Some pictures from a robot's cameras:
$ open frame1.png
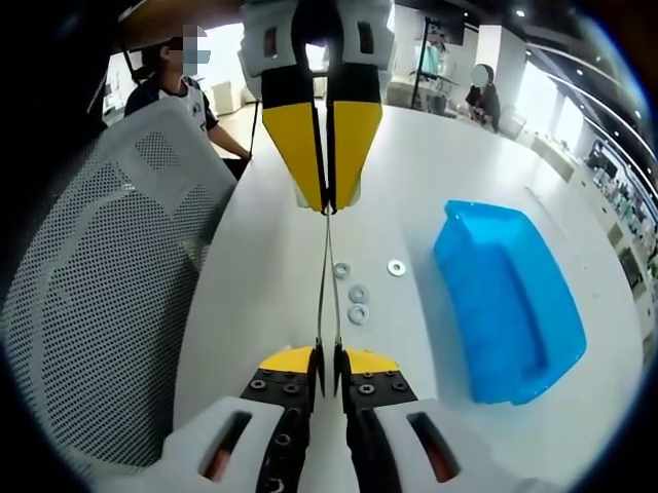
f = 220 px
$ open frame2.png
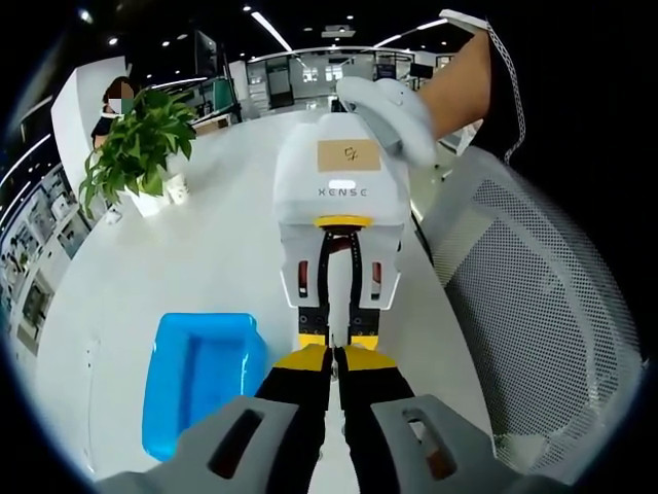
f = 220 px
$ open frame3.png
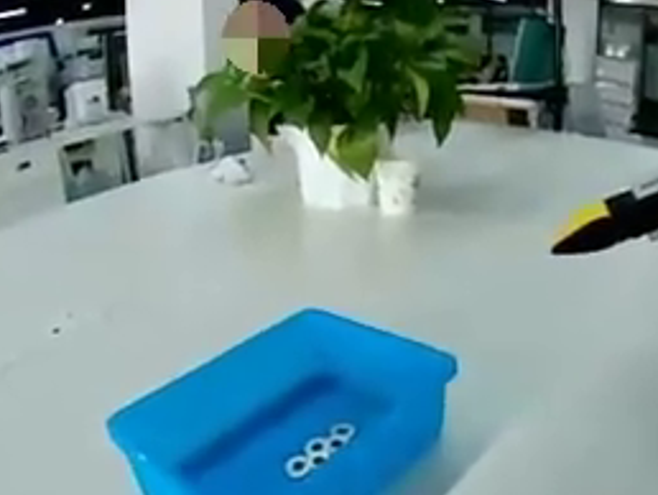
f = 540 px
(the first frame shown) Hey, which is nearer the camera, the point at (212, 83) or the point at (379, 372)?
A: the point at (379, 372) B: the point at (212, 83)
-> A
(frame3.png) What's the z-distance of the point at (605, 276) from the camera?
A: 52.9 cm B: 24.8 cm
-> A
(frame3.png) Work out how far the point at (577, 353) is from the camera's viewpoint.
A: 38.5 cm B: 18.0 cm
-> A
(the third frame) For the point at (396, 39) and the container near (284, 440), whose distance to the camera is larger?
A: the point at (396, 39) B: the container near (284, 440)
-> A
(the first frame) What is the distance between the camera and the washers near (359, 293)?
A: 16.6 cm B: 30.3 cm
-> A
